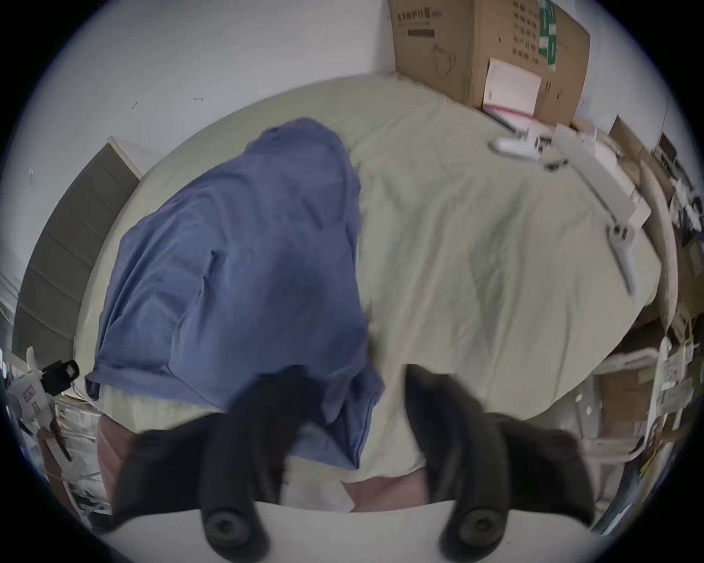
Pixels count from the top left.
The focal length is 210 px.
**Question:** the camera and pixel column 443, row 146 less than 120 millimetres apart?
**Answer:** nope

**Question:** Find the depth of pixel column 512, row 286. (Unit: millimeters) Number only.
**Answer:** 163

**Question:** Less than 90 millimetres between the lens and pixel column 388, row 350?
**Answer:** nope

**Question:** How far into the scene is pixel column 319, row 367, counting from the camera, in millimeters? Number only.
**Answer:** 180

**Question:** Which one's further back, pixel column 483, row 159 or pixel column 422, row 288?
**Answer:** pixel column 483, row 159

**Question:** How far away does pixel column 322, row 207 sit from the point where this was shot, in millimeters? Number only.
**Answer:** 234

**Question:** Pixel column 483, row 159 and pixel column 422, row 288: distance, in millimeters? Number only.
**Answer:** 254

